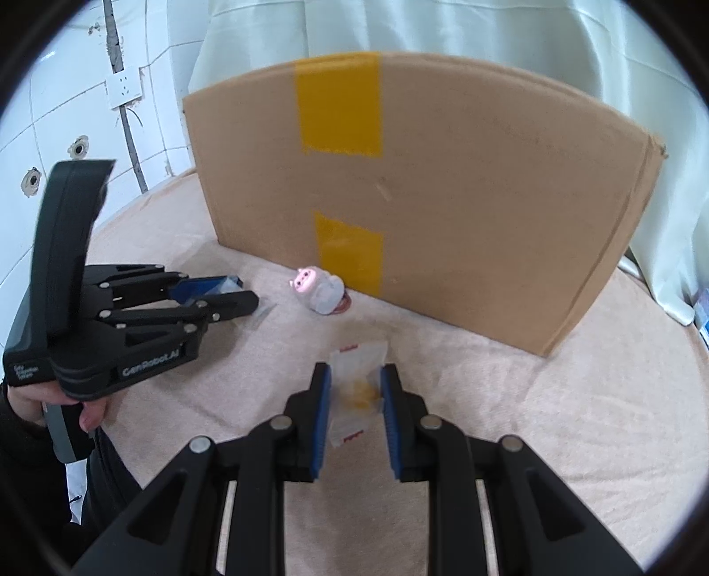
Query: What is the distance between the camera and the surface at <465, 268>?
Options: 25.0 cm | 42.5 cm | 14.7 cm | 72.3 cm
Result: 14.7 cm
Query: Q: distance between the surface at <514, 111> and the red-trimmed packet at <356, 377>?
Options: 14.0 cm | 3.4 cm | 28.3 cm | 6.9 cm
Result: 14.0 cm
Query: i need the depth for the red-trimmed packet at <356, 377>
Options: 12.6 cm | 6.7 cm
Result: 12.6 cm
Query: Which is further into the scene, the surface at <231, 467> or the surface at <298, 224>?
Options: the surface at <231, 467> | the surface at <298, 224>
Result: the surface at <298, 224>
